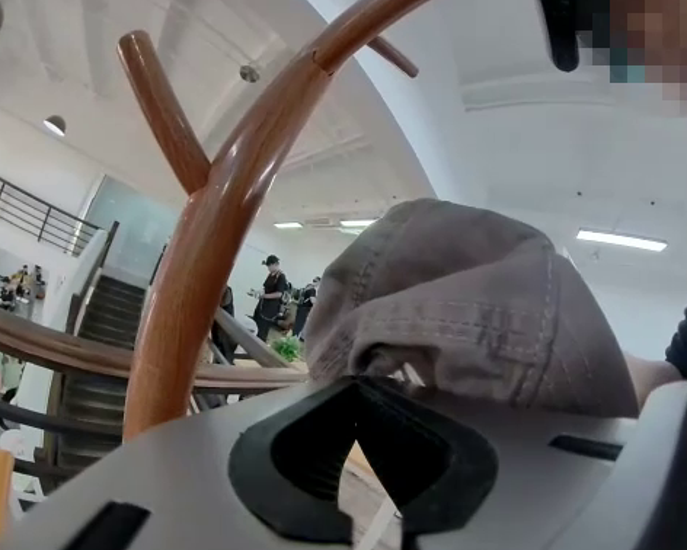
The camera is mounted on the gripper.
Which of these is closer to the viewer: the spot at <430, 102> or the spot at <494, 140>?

The spot at <430, 102>.

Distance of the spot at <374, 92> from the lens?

73.9cm.

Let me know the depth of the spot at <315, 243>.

610.6cm.

